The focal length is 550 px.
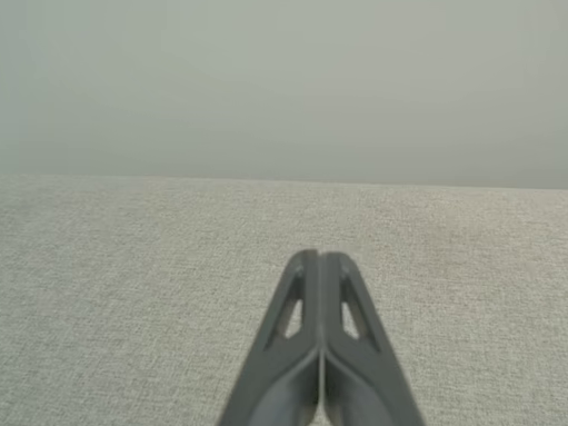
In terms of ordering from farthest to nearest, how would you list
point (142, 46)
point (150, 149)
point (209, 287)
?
1. point (150, 149)
2. point (142, 46)
3. point (209, 287)

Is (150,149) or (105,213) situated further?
(150,149)

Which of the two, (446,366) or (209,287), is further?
(209,287)

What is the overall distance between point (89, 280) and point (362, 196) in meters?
0.219

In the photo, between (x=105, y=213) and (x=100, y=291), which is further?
(x=105, y=213)

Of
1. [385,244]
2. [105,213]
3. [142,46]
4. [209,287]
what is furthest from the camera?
[142,46]

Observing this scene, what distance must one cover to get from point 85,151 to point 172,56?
21.9 cm

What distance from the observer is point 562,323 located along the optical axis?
0.290 m

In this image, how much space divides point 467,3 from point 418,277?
36.2 cm

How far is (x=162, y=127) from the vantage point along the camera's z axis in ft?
2.436

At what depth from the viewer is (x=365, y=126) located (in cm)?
66.4

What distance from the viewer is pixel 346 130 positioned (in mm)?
673

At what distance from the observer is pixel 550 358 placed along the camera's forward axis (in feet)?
0.880

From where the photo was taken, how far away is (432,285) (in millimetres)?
325

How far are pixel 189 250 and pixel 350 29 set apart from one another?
355mm

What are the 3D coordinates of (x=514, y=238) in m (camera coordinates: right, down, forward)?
(0.158, 0.018, 0.370)

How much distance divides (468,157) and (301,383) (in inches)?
24.42

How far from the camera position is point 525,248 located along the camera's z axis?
14.08 inches

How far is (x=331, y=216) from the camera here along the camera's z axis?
0.415m

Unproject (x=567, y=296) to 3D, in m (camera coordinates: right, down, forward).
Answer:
(0.164, 0.048, 0.310)

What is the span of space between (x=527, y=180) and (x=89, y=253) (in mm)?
505

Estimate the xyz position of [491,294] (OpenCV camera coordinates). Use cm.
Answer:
(12.1, 4.7, 31.5)

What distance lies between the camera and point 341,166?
70.0 centimetres
